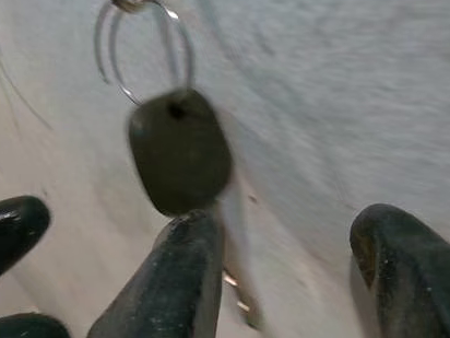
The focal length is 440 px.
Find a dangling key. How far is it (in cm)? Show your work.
Pixel: (181, 154)
Endpoints: (137, 166), (224, 137)
Apparent size = √((224 − 137)² + (166 − 137)²) = 92 px
Physical size ≈ 2.6 cm
Distance from the camera = focal length × physical size / apparent size = 440 × 2.6 / 92 = 12.4 cm
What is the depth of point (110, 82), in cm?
16.4
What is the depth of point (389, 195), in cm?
9.9
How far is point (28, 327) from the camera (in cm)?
11.1
